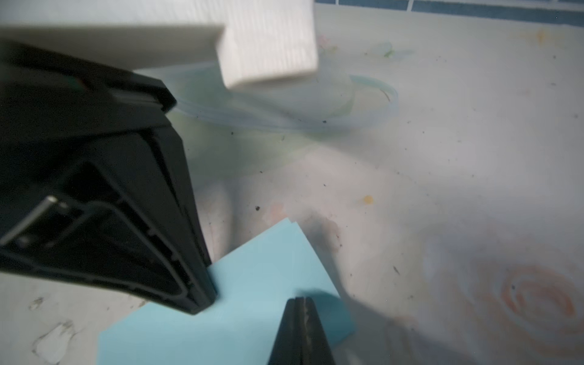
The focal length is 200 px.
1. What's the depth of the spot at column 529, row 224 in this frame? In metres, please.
Around 0.116 metres.
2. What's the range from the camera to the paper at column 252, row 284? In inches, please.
That's 4.0 inches.
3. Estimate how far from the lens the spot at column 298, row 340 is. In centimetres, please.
7.1 centimetres or so.
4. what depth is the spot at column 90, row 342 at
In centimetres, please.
The camera is 10.9 centimetres from the spot at column 90, row 342.
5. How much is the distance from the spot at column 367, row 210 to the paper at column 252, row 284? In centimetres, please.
Estimated: 8.0 centimetres.
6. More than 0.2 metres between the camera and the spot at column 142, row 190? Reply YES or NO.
NO
